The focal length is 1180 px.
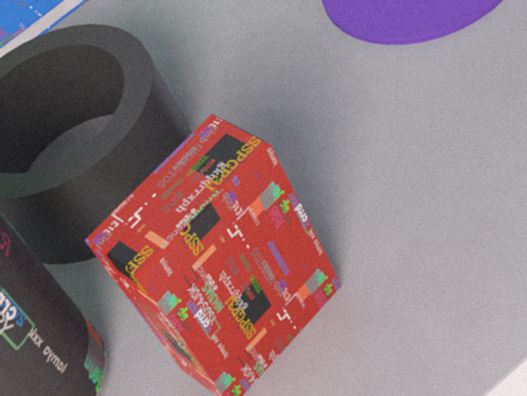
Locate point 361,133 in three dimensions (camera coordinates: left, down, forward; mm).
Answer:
(-42, -28, 513)

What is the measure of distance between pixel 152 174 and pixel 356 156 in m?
0.123

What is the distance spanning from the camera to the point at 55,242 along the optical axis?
0.511m

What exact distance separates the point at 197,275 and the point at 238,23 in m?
0.218

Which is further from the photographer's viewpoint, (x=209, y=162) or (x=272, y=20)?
(x=272, y=20)

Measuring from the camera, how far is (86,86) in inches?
22.14

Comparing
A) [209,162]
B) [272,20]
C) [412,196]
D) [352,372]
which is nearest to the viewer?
[209,162]

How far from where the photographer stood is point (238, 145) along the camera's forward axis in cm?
40.5

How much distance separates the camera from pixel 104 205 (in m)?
0.500

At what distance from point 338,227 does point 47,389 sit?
0.134 metres

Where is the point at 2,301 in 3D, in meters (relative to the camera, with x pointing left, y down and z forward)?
(0.091, 0.036, 0.412)

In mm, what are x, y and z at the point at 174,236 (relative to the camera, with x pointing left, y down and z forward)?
(29, 13, 388)

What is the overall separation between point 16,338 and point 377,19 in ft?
0.763

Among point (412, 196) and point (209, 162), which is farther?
point (412, 196)

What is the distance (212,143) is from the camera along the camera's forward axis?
410 mm

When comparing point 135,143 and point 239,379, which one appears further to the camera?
point 135,143

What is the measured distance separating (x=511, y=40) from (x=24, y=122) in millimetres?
230

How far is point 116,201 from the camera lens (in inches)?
19.75

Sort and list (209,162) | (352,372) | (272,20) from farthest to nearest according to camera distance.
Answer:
(272,20) → (352,372) → (209,162)

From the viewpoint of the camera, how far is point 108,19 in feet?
2.055

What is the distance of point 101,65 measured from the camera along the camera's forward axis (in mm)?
546

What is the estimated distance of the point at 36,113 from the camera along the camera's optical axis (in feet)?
1.854

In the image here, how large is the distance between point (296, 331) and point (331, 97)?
12.5 cm
